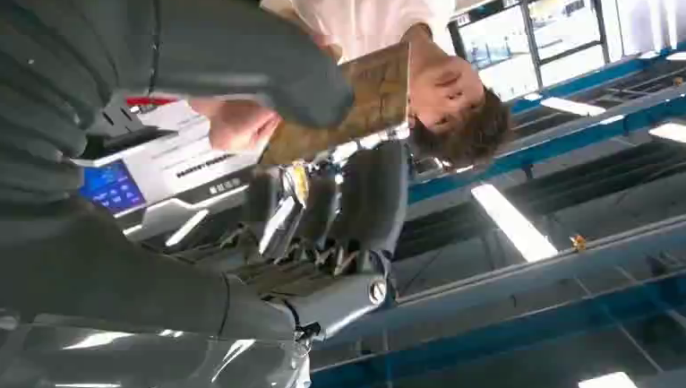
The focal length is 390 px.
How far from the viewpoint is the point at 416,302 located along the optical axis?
2561 mm

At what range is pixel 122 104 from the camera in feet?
4.368

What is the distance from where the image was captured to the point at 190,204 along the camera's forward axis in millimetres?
8609

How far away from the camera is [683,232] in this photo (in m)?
2.300

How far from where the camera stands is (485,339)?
2.087 m

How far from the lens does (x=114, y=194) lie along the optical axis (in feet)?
26.857

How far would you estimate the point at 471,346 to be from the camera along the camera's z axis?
210.7 centimetres
